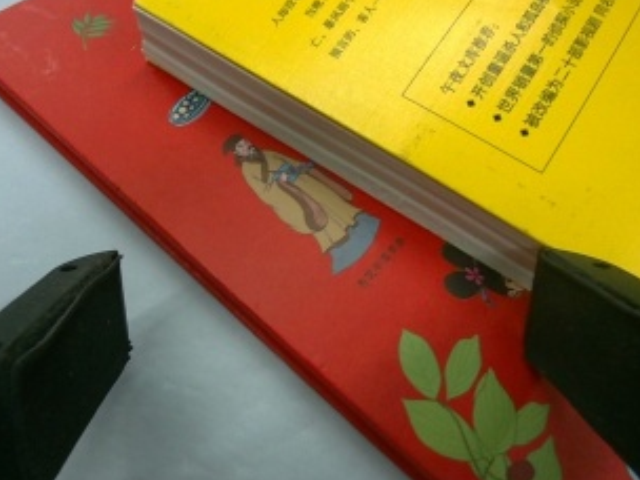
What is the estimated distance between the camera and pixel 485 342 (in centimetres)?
10.0

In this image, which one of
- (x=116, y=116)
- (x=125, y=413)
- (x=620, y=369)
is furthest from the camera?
(x=116, y=116)

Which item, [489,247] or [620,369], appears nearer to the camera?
[620,369]

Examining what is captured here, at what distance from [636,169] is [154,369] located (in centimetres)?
11.2

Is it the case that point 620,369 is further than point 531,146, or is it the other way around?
point 531,146

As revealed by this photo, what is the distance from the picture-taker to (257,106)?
0.112m

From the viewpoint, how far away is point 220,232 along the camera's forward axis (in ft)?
0.340

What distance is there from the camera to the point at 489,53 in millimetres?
108

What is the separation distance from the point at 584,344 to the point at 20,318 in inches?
3.33

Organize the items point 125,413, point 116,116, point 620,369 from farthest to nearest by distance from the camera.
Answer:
point 116,116, point 125,413, point 620,369

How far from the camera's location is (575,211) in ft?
0.317

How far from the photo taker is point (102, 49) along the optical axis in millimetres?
125

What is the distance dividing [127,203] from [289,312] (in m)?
0.049

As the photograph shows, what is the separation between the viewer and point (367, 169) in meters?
0.107

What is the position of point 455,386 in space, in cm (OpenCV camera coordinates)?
(2.7, 3.0, 9.5)

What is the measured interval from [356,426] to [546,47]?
0.096 metres

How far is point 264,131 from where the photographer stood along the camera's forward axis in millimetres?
118

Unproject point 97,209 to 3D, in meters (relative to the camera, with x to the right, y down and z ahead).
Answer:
(-0.058, -0.008, 0.115)

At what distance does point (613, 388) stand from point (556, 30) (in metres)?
0.083

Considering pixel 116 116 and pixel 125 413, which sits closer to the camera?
pixel 125 413

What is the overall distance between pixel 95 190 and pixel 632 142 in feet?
0.421

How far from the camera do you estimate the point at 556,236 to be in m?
0.090

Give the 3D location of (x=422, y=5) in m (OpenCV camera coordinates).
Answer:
(0.025, -0.057, 0.112)
